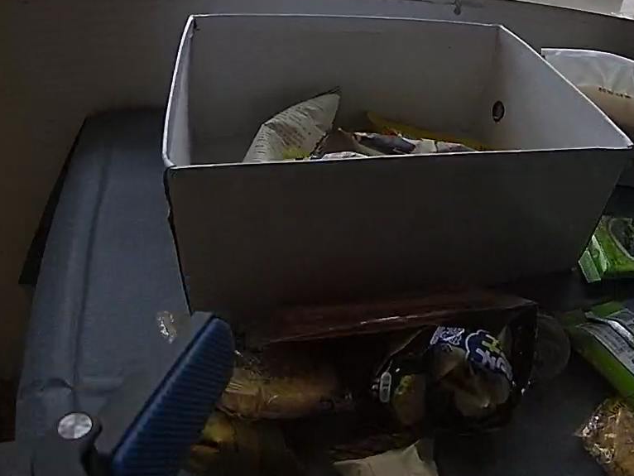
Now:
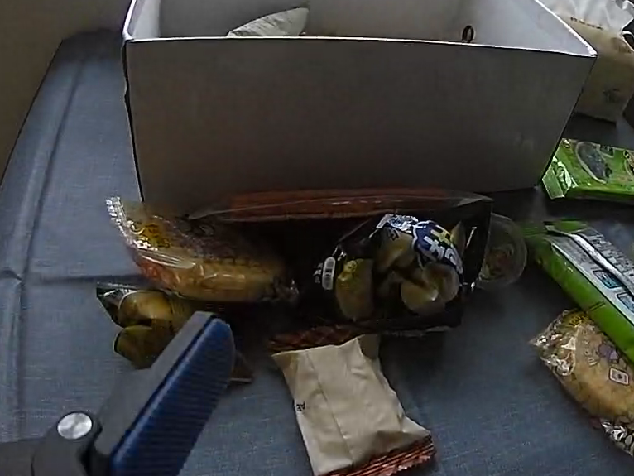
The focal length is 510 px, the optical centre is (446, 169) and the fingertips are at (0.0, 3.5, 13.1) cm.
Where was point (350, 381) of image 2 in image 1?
out of view
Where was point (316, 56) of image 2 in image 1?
[356, 173]
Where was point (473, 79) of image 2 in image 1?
[511, 182]
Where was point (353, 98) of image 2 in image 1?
[397, 211]
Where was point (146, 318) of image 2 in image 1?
[211, 440]
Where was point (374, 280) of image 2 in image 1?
[428, 390]
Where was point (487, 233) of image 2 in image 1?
[533, 337]
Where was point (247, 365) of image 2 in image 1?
[310, 474]
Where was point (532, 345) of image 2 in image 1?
[576, 437]
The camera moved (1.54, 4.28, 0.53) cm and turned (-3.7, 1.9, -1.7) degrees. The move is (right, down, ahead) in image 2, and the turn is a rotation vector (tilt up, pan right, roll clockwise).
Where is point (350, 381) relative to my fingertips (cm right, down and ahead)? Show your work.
Same point in image 1: out of view, so can't triangulate
Estimated depth ~ 21.5 cm
Right of the camera ~ -4.4 cm
Down from the camera ~ 9.6 cm
From the fingertips = (right, down, depth) - fingertips = (-4.4, 9.6, 21.5) - (0.0, 3.5, 13.1) = (-4.4, 6.1, 8.4) cm
Between the fingers? no
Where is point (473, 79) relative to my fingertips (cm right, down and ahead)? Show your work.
Same point in image 1: (511, 182)
Lens distortion: small
With the camera's turn undone = (511, 182) rotated by (3.7, -1.9, 1.7) degrees = (494, 151)
Shift in y = 151 - 79 = 72 px
Pixels from centre = 151 - 169 = -18 px
Depth = (focal length * move down - pixels from centre * move ahead) / shift = (510 * 4.28 - (-18) * 0.53) / 72 = (2182.8 - (-9.54)) / 72 = 2192.34 / 72 = 30.4 cm
Right of the camera = (x - centre x) * depth / focal length = (473 - 446) * 30.4 / 510 = 1.6 cm
Down from the camera = (y - centre y) * depth / focal length = (79 - 169) * 30.4 / 510 = -5.4 cm
From the fingertips = (right, down, depth) - fingertips = (1.6, -5.4, 30.4) - (0.0, 3.5, 13.1) = (1.6, -8.9, 17.3) cm
Between the fingers? no
